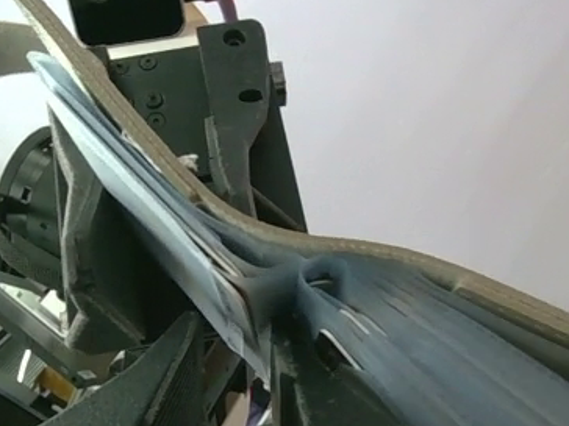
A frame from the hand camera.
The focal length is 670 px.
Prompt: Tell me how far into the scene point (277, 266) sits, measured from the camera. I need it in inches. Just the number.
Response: 5.2

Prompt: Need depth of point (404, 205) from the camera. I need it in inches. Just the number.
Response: 24.7

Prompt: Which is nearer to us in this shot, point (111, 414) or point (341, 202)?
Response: point (111, 414)

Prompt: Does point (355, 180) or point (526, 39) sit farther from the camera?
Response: point (355, 180)

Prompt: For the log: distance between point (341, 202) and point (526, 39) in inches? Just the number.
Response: 8.4

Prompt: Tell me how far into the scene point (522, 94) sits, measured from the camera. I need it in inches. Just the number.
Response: 21.7

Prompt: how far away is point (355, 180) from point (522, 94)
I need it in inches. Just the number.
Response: 6.4

